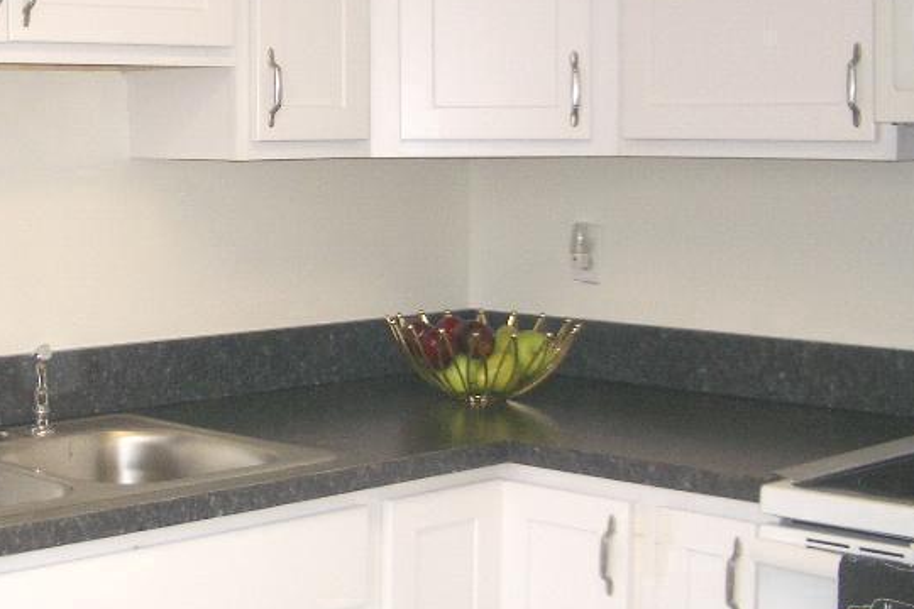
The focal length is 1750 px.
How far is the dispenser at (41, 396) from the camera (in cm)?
294.6
